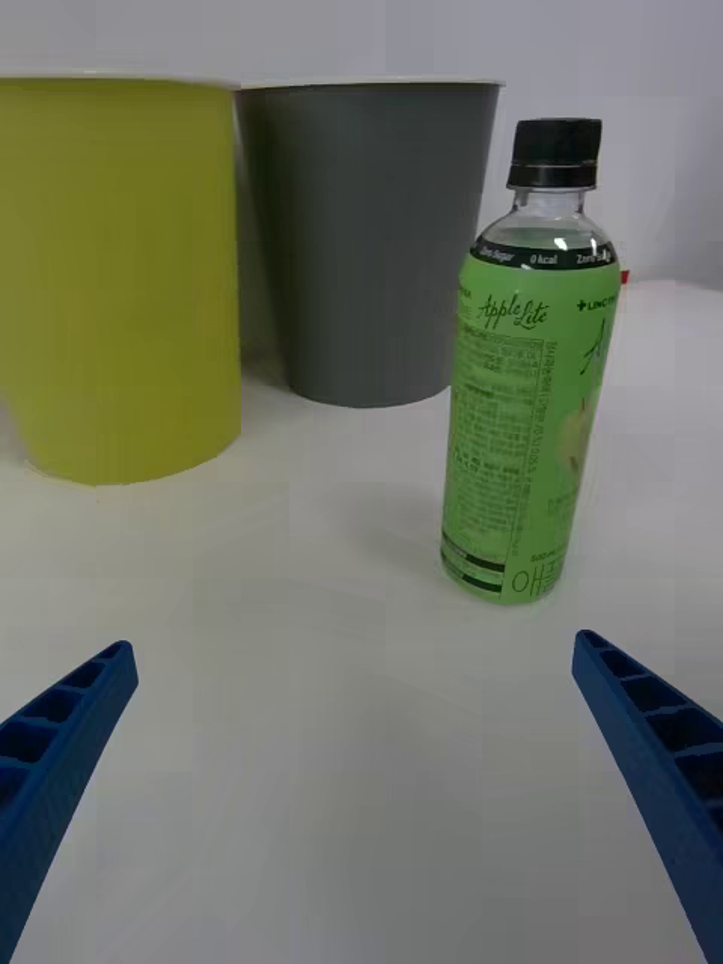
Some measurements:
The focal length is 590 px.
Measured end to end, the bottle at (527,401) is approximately 7.9 inches.
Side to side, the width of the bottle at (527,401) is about 2.4 inches.
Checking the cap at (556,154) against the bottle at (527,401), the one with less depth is the cap.
